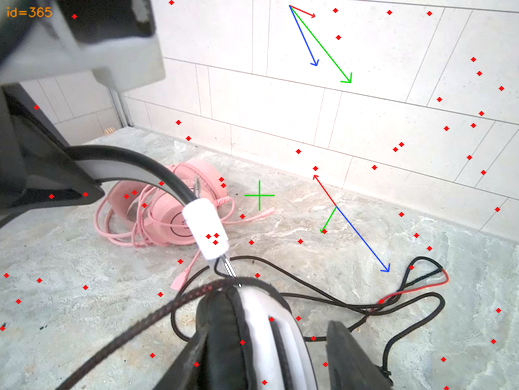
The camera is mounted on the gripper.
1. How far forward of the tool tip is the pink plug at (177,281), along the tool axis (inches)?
7.4 in
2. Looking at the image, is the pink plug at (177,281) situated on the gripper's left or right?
left
